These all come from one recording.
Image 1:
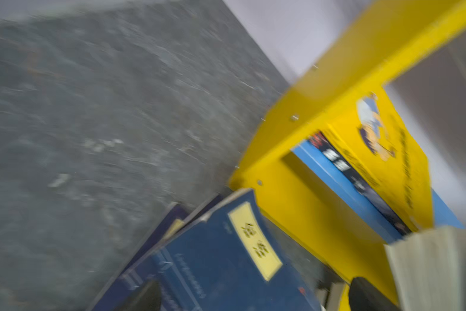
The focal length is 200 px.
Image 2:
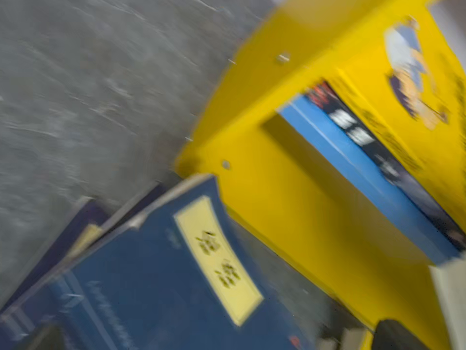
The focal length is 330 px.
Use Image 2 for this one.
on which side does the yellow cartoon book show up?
Right
